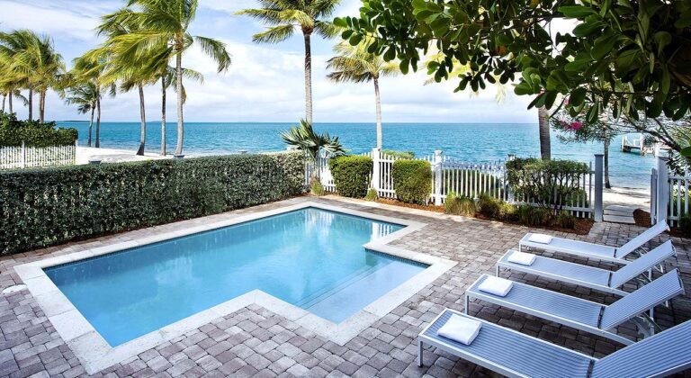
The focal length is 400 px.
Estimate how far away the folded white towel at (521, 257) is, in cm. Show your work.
Endpoints: (507, 257), (534, 261)
Physical size ≈ 37.3 cm
Size in the image = √((534 - 507)² + (261 - 257)²) = 27 px
Depth = focal length · physical size / size in the image = 400 · 37.3 / 27 = 552.6 cm
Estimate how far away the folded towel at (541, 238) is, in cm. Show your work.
Endpoints: (529, 236), (551, 240)
Physical size ≈ 36.8 cm
Size in the image = √((551 - 529)² + (240 - 236)²) = 22 px
Depth = focal length · physical size / size in the image = 400 · 36.8 / 22 = 669.1 cm
